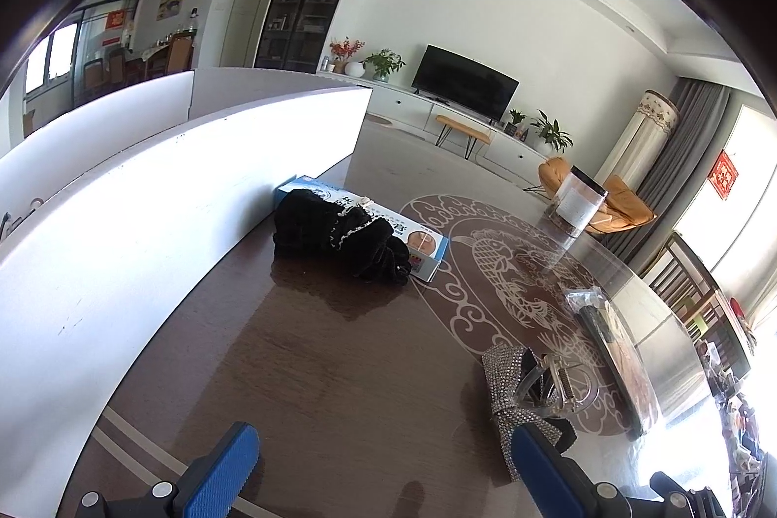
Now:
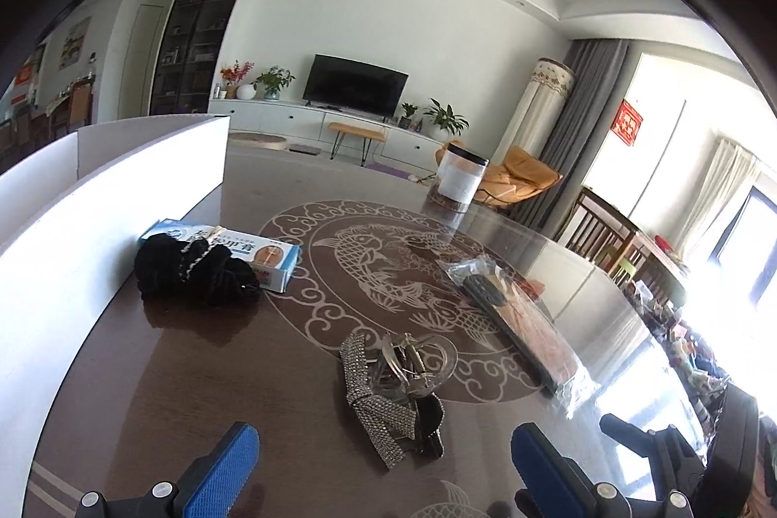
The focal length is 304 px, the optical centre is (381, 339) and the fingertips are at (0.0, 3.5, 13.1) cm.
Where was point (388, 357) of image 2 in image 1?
[555, 377]
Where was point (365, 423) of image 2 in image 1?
[503, 433]
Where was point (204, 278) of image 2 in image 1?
[361, 249]
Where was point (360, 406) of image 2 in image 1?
[505, 416]
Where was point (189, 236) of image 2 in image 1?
[334, 199]
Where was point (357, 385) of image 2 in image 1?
[506, 395]
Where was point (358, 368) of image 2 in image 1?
[508, 379]
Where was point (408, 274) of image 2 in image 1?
[536, 291]
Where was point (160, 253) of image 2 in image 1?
[308, 210]
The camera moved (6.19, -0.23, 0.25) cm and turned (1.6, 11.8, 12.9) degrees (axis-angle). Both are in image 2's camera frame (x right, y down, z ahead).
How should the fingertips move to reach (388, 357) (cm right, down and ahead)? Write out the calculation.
In image 1: (555, 377)
Lens distortion: too large to triangulate
Depth ~ 16.1 cm
Right of the camera = (x - centre x) * depth / focal length = (388 - 381) * 16.1 / 304 = 0.4 cm
Down from the camera = (y - centre y) * depth / focal length = (357 - 339) * 16.1 / 304 = 1.0 cm
Offset = (right, down, depth) - fingertips = (0.4, 1.0, 16.1) - (0.0, 3.5, 13.1) = (0.4, -2.5, 3.0) cm
Between the fingers? no
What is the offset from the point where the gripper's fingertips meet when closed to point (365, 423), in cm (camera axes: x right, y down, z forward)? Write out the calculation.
In image 1: (503, 433)
Lens distortion: too large to triangulate
Depth ~ 18.1 cm
Right of the camera = (x - centre x) * depth / focal length = (365 - 381) * 18.1 / 304 = -1.0 cm
Down from the camera = (y - centre y) * depth / focal length = (423 - 339) * 18.1 / 304 = 5.0 cm
Offset = (right, down, depth) - fingertips = (-1.0, 5.0, 18.1) - (0.0, 3.5, 13.1) = (-1.0, 1.5, 5.0) cm
Between the fingers? no
